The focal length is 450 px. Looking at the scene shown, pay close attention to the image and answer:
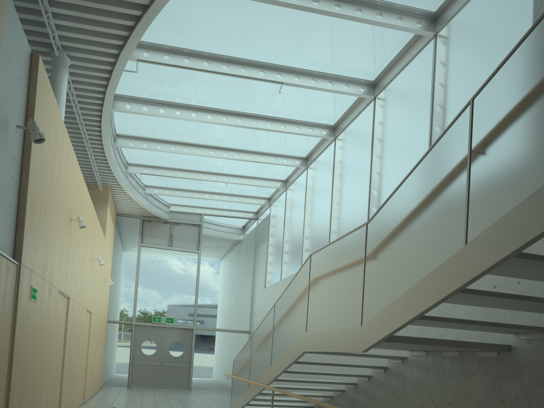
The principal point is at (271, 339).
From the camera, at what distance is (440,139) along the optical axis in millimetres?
3305

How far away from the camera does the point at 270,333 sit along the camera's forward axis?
742 cm

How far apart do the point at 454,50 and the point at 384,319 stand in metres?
4.26

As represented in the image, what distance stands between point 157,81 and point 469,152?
21.7ft

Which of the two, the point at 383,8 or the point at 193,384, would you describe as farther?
the point at 193,384

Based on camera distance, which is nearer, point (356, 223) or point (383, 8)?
point (383, 8)

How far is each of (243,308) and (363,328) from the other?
11.8 metres

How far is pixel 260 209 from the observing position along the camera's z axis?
51.0ft

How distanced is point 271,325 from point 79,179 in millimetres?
3864

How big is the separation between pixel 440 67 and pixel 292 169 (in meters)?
6.10

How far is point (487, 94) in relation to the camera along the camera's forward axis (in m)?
2.86

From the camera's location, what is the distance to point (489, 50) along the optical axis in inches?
203

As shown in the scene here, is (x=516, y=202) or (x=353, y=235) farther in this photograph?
(x=353, y=235)

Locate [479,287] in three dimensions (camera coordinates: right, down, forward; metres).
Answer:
(2.30, -0.57, 5.00)

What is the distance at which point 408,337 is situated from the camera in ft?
13.8

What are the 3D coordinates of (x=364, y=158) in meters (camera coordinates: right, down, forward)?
(1.66, -3.24, 8.11)

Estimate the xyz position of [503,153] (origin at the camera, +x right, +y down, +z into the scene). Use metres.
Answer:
(1.38, -1.10, 2.68)

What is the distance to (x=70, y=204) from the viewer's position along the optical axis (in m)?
6.58

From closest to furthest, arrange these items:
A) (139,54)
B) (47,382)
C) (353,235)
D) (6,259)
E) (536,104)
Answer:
(536,104)
(6,259)
(353,235)
(47,382)
(139,54)

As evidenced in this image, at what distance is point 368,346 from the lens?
408 centimetres

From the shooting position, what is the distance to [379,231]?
409cm

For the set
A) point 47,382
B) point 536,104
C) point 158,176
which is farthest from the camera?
point 158,176

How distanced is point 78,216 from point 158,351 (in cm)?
870
